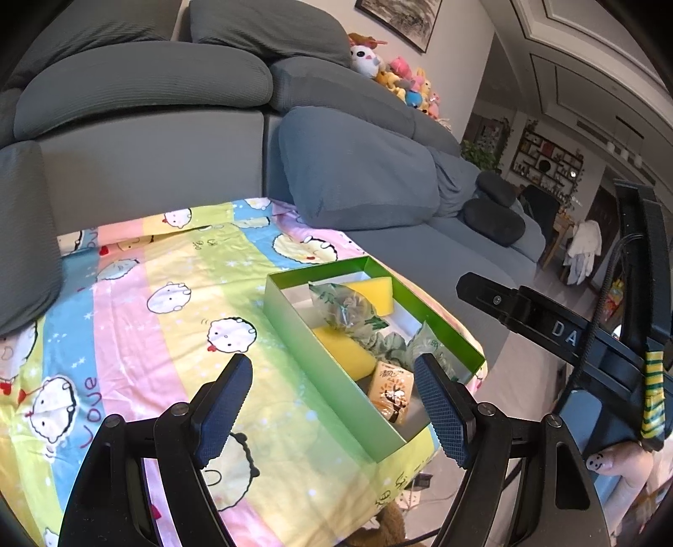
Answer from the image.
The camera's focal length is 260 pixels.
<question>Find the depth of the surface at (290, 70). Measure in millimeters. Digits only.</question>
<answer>525</answer>
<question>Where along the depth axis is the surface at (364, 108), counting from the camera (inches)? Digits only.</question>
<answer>29.3</answer>
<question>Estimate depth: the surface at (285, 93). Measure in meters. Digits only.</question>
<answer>0.561</answer>
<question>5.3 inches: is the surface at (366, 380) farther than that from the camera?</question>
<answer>yep</answer>
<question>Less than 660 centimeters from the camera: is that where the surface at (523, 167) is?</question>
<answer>yep</answer>
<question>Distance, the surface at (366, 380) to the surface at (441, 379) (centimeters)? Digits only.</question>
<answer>24.6</answer>
